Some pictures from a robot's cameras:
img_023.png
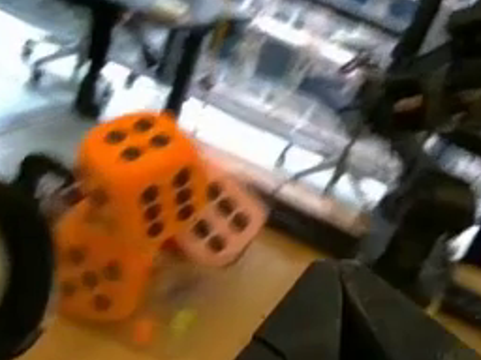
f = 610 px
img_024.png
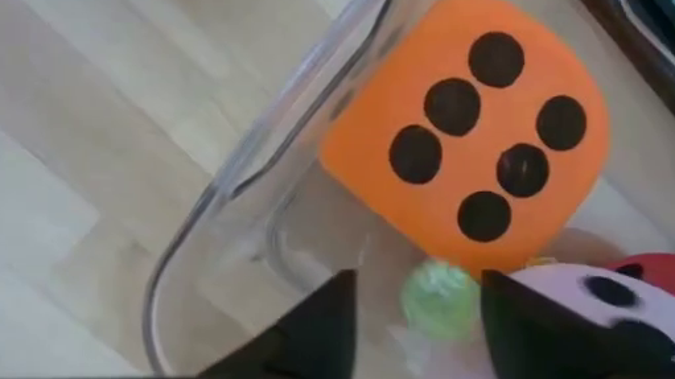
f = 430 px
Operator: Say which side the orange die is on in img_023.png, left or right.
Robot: left
